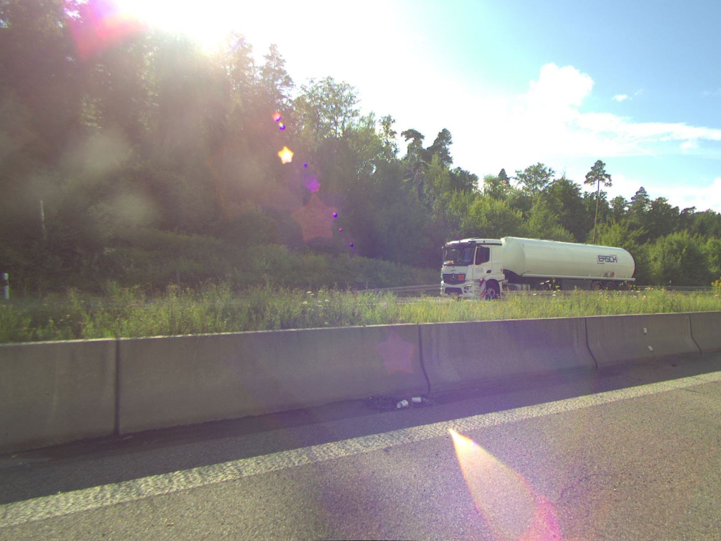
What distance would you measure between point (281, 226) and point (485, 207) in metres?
18.2

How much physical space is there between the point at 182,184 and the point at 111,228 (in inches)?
380

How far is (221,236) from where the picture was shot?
31.3 meters

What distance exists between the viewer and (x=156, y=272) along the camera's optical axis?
24.1m

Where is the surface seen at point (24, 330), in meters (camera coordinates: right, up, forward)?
(-3.22, -0.55, 4.32)

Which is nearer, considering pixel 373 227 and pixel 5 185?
pixel 5 185

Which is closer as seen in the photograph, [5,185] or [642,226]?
[5,185]

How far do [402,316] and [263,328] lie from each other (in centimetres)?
209

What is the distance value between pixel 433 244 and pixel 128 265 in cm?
3138

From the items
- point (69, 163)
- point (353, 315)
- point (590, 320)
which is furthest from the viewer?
point (69, 163)

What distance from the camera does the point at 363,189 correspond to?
5070 cm

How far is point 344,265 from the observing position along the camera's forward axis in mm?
32295

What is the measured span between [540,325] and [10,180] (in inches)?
1051

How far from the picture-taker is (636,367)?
7.40 m

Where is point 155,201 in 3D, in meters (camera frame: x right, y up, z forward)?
(-15.28, 4.92, 33.42)

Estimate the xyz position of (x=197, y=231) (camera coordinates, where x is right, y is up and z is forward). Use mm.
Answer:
(-12679, 2925, 34820)

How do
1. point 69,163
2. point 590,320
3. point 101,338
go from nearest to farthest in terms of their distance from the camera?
point 101,338 → point 590,320 → point 69,163

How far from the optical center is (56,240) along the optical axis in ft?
72.9

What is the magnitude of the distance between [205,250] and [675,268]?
49.9 m

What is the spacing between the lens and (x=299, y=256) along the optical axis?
31532mm

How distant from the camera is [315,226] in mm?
38411

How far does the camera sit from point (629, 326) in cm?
822

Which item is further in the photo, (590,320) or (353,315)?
(590,320)
